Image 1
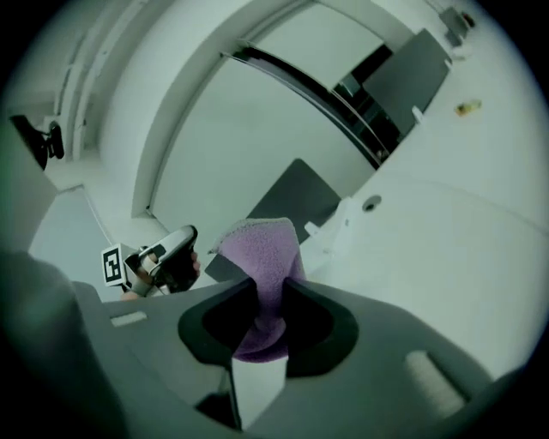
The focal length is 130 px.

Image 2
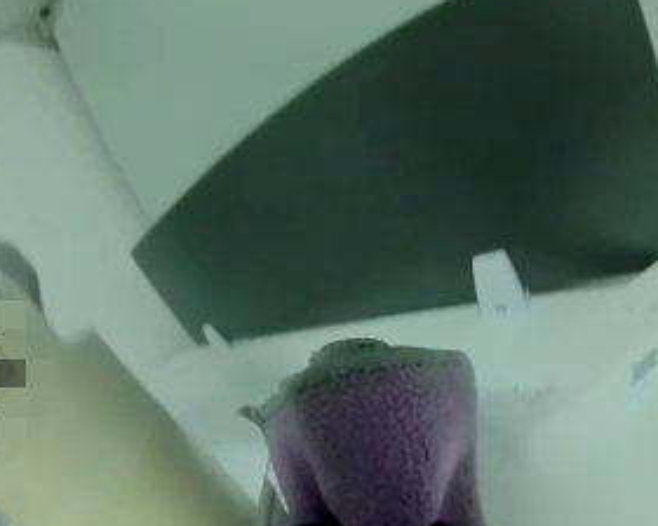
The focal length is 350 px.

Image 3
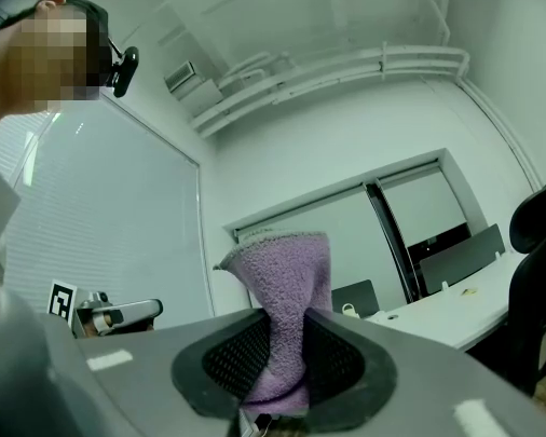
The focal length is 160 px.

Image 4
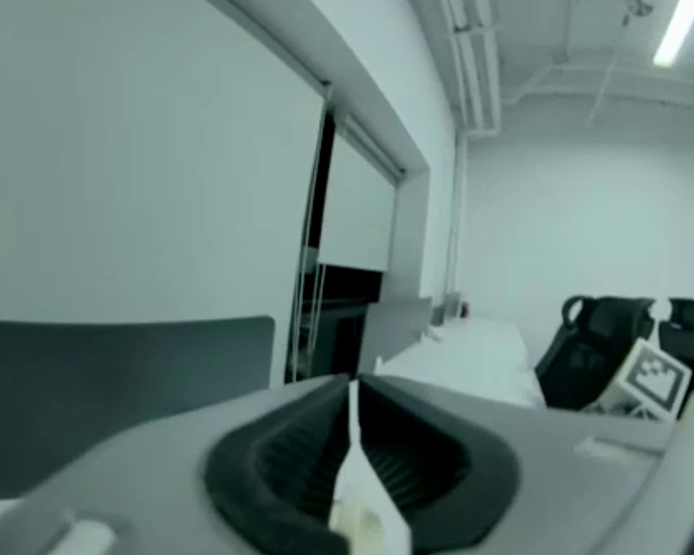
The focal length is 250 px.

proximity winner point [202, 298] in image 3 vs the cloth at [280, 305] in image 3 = The cloth at [280, 305] in image 3
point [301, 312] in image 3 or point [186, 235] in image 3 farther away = Point [186, 235] in image 3
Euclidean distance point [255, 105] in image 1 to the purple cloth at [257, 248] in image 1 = 29.7 inches
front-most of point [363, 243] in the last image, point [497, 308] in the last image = Point [363, 243] in the last image
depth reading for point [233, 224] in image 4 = 23.1 inches
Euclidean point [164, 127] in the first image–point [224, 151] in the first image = 19.0 inches
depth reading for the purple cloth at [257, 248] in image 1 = 3.8 inches
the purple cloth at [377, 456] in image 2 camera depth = 3.3 inches
